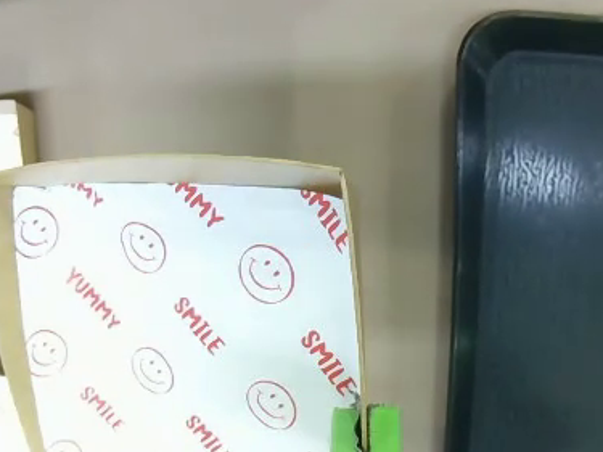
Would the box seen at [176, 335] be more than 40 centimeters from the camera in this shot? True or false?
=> False.
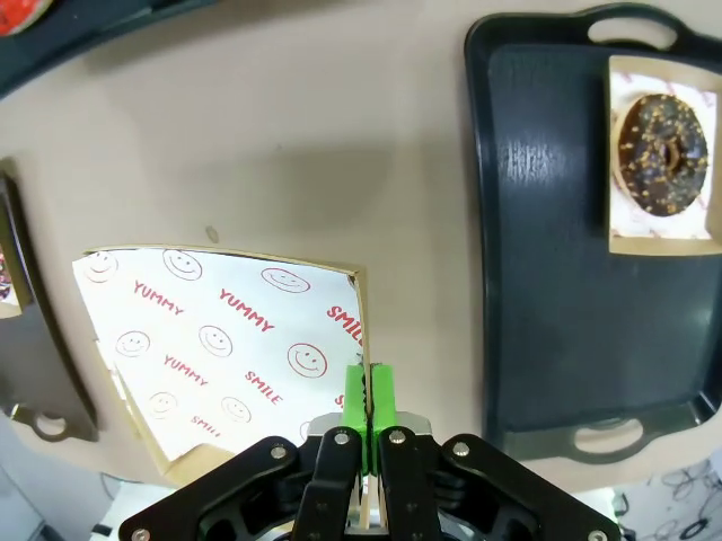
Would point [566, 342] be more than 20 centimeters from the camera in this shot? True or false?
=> True.
